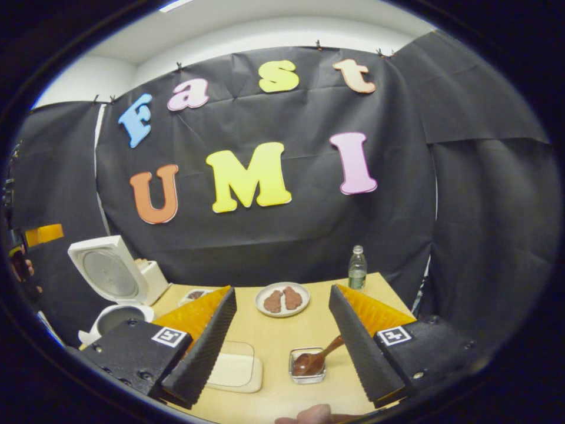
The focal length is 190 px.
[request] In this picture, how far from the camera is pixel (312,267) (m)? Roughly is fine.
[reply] Around 0.84 metres.
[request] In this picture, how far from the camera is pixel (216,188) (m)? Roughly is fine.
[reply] Around 0.83 metres.
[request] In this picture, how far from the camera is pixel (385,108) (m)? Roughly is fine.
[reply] Around 0.73 metres.
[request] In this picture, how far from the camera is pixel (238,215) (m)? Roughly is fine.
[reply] Around 0.83 metres.
